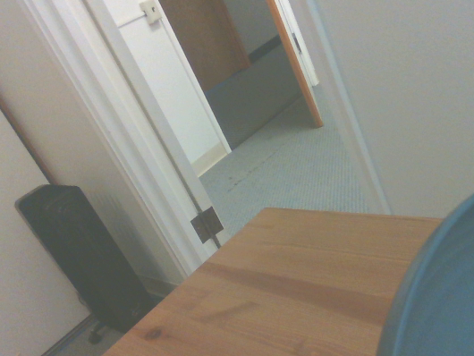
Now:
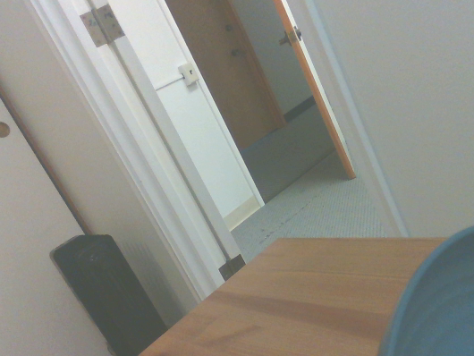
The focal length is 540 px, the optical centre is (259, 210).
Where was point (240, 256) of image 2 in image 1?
[211, 208]
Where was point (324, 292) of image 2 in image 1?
[318, 270]
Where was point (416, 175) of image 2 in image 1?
[396, 140]
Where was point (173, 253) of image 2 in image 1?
[145, 205]
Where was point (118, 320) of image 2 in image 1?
[89, 272]
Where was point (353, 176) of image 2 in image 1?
[321, 124]
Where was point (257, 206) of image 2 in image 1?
[223, 152]
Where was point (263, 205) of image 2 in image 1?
[230, 152]
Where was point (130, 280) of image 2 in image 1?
[100, 232]
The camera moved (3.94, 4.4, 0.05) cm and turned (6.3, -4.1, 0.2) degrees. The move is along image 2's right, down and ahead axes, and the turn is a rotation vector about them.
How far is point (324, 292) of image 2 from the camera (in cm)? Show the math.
In image 1: (318, 270)
Lens distortion: small
With the camera's turn undone = (318, 270) rotated by (-6.3, 4.1, -0.2) degrees = (359, 332)
Parallax in y = 332 - 292 = 40 px
Pixels from centre = 332 - 210 = 122 px
Depth = (focal length · move down - pixels from centre · move ahead) / parallax = (540 · 4.4 - 122 · 0.05) / 40 = (2376 - 6.1) / 40 = 2369.9 / 40 = 59.2 cm
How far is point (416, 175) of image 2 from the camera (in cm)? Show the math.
In image 1: (396, 140)
Lens distortion: small
With the camera's turn undone = (396, 140) rotated by (-6.3, 4.1, -0.2) degrees = (437, 198)
Parallax in y = 198 - 175 = 23 px
Pixels from centre = 198 - 210 = -12 px
Depth = (focal length · move down - pixels from centre · move ahead) / parallax = (540 · 4.4 - (-12) · 0.05) / 23 = (2376 - (-0.6)) / 23 = 2376.6 / 23 = 103.3 cm
